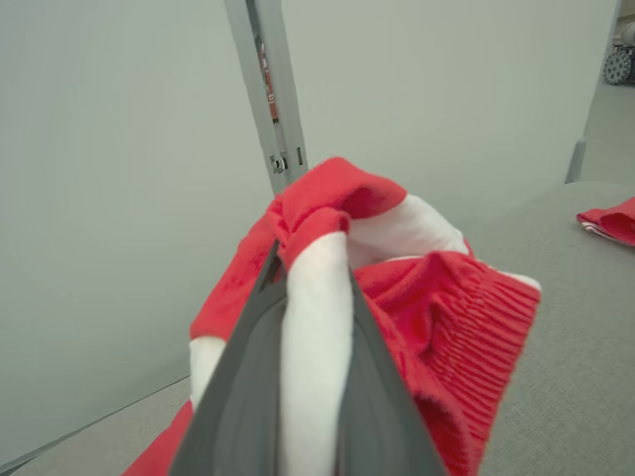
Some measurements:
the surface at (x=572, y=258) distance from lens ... 45.5 cm
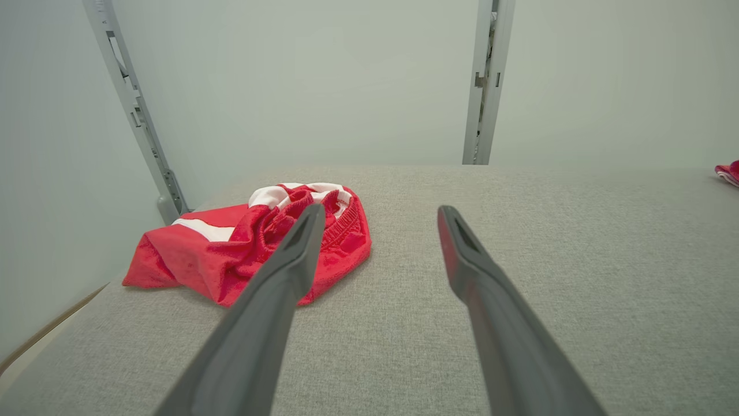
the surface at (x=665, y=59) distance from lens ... 64.7 cm
